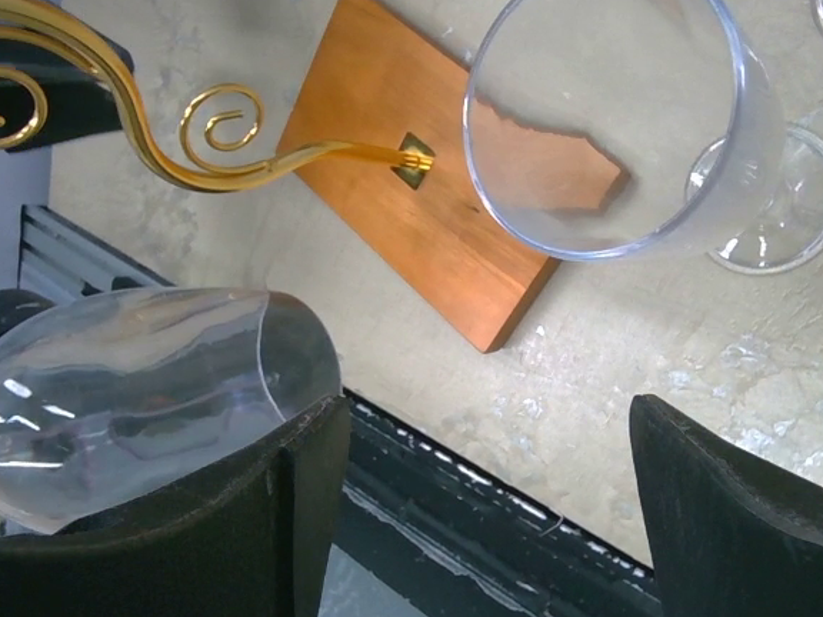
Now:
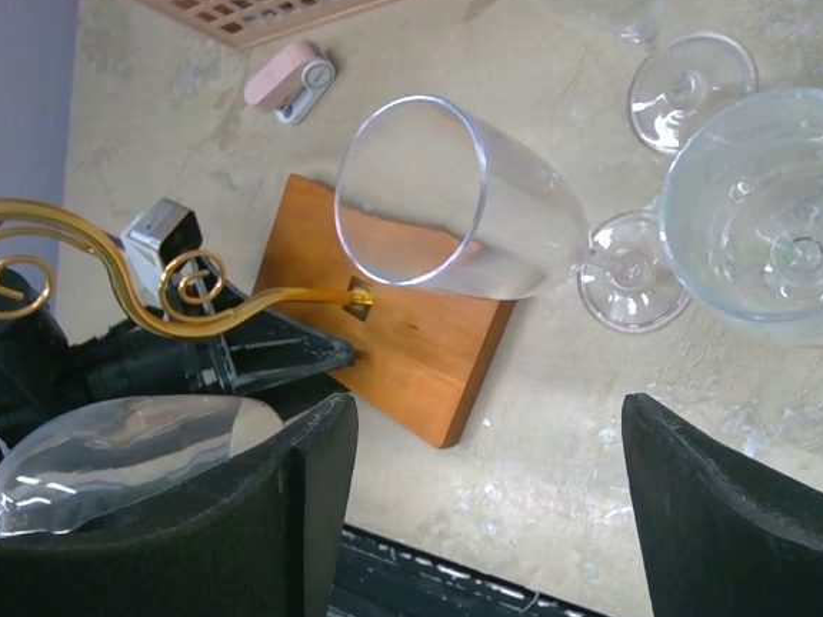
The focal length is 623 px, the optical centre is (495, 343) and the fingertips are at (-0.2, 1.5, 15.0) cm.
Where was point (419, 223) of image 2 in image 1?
[557, 129]
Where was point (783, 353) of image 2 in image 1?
out of view
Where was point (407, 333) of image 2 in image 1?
[466, 215]
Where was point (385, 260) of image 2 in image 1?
[507, 177]
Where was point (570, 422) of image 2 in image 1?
[639, 353]
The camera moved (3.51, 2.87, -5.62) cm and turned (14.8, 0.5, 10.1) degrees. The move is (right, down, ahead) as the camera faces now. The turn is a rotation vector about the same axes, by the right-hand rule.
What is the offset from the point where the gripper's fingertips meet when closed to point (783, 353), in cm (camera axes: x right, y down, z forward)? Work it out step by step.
Match in image 1: out of view, so can't triangulate
Depth by eye ≈ 31.5 cm
Right of the camera = (x - centre x) × depth / focal length = (783 - 495) × 31.5 / 623 = 14.6 cm
Down from the camera = (y - centre y) × depth / focal length = (353 - 343) × 31.5 / 623 = 0.5 cm
Offset = (right, down, depth) - fingertips = (14.6, 0.5, 31.5) - (-0.2, 1.5, 15.0) = (14.8, -1.0, 16.5) cm
Between the fingers? no
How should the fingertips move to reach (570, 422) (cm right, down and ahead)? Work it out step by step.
Match in image 1: (639, 353)
Lens distortion: small
With the camera's turn undone = (639, 353) rotated by (-14.8, -0.5, -10.1) degrees = (652, 491)
Disparity in x = 652 - 570 = 82 px
Pixels from centre = 652 - 495 = 157 px
Depth = (focal length × move right - pixels from centre × move ahead) / disparity = (623 × 3.51 - 157 × (-5.62)) / 82 = (2186.73 - (-882.34)) / 82 = 3069.07 / 82 = 37.4 cm
Right of the camera = (x - centre x) × depth / focal length = (570 - 495) × 37.4 / 623 = 4.5 cm
Down from the camera = (y - centre y) × depth / focal length = (422 - 343) × 37.4 / 623 = 4.7 cm
Offset = (right, down, depth) - fingertips = (4.5, 4.7, 37.4) - (-0.2, 1.5, 15.0) = (4.7, 3.2, 22.4) cm
Between the fingers? no
